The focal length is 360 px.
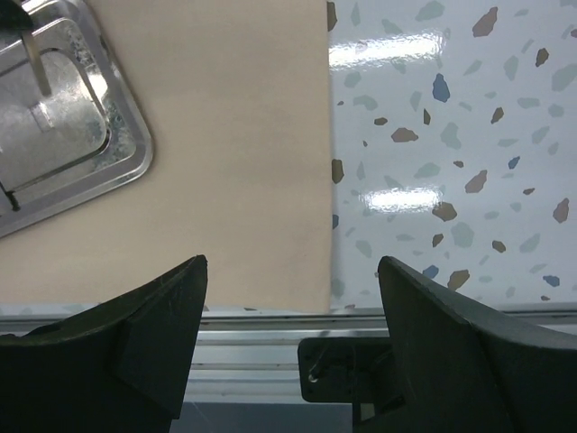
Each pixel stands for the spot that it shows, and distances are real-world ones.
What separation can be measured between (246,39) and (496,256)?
10.96 inches

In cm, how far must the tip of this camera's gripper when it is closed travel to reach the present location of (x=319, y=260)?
17.1

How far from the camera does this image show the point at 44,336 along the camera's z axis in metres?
0.066

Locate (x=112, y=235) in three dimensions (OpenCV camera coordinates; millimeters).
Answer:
(-176, 13, 338)

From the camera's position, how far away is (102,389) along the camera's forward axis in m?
0.069

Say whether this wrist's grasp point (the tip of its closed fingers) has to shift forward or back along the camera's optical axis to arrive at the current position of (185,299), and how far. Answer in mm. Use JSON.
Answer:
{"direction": "back", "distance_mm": 30}

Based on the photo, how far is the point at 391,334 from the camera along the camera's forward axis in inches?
5.11

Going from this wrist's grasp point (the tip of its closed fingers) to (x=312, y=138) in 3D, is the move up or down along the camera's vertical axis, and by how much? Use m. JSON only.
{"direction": "up", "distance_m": 0.087}

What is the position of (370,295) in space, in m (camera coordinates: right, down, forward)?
(0.070, 0.069, 0.333)

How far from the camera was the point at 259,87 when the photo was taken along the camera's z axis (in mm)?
287

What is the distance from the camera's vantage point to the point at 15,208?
338 mm

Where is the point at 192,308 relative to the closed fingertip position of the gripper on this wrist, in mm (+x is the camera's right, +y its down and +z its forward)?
(-36, 13, -22)

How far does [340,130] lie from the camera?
0.960 ft

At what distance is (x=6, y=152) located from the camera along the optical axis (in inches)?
12.74

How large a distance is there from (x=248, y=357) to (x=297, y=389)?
0.061m

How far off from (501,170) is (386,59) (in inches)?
5.13

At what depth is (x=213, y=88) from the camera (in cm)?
29.1

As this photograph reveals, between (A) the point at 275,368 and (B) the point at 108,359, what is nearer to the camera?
(B) the point at 108,359

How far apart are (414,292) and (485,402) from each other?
0.040 meters

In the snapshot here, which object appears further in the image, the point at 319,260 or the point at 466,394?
the point at 319,260

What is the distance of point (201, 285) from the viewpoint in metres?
0.139

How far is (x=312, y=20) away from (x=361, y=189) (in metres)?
0.139

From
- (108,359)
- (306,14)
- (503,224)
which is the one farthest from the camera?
(503,224)

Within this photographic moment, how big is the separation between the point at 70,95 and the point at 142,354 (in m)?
0.303

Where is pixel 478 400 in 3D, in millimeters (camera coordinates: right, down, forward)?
(36, 35, 70)

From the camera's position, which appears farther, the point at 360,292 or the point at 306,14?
the point at 360,292

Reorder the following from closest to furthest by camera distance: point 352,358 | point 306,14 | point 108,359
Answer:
1. point 108,359
2. point 306,14
3. point 352,358
